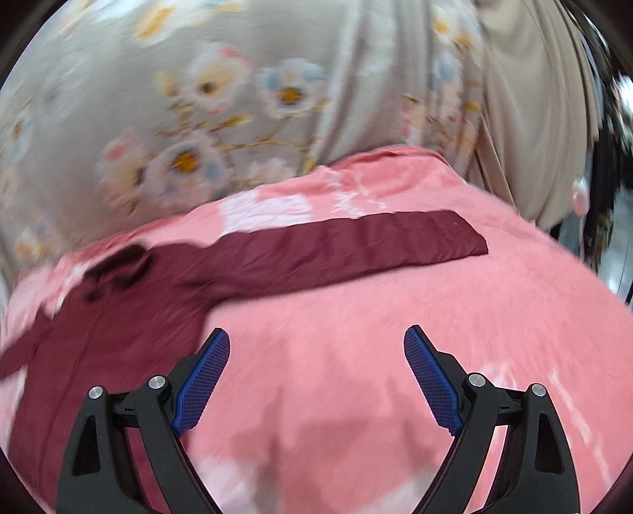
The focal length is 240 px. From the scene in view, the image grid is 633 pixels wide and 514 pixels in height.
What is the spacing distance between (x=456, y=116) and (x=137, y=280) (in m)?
0.815

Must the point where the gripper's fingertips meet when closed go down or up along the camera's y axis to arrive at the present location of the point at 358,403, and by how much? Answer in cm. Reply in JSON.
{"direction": "down", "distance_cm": 7.8}

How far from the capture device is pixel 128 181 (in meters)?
0.437

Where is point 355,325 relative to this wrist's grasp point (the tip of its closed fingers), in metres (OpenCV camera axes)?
(0.037, 0.027, 0.119)

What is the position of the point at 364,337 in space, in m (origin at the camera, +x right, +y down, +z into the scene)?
(0.045, 0.072, 0.233)

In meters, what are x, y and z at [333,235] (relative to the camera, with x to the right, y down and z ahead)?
(0.023, -0.046, 0.378)

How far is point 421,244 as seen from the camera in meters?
0.330

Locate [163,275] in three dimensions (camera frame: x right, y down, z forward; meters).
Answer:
(-0.265, 0.018, 0.359)

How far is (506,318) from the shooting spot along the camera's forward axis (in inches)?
8.13

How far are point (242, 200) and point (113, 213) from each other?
1.240 feet

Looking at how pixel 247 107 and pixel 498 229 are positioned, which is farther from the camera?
pixel 247 107

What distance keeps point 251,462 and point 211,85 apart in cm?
64.1

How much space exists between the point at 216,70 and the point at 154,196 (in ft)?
1.132

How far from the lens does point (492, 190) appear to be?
57.4cm

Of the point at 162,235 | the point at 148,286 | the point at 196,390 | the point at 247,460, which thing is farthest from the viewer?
the point at 162,235

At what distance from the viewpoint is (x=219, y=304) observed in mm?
305

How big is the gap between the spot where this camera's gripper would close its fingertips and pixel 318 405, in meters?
0.097

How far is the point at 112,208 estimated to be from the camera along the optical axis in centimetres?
46.5

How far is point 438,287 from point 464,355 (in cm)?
9.8

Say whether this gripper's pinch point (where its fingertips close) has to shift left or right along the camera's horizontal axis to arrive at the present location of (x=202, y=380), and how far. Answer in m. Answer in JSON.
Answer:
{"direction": "left", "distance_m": 0.046}

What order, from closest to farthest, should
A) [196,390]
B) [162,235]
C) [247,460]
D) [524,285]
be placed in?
[196,390]
[247,460]
[524,285]
[162,235]

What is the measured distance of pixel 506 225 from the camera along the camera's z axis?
349mm

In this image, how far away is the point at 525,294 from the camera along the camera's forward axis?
0.223m

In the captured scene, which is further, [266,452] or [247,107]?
[247,107]

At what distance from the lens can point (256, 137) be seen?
0.525m

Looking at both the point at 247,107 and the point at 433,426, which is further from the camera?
the point at 247,107

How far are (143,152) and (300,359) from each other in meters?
0.557
